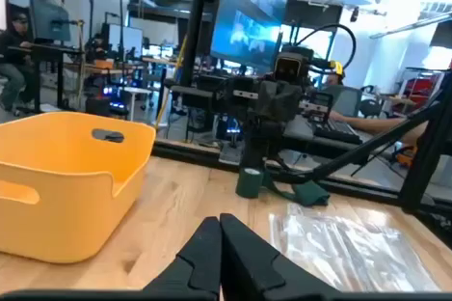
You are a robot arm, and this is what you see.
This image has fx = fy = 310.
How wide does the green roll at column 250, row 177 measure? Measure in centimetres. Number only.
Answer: 4.6
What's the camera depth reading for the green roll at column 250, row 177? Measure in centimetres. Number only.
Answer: 62.3
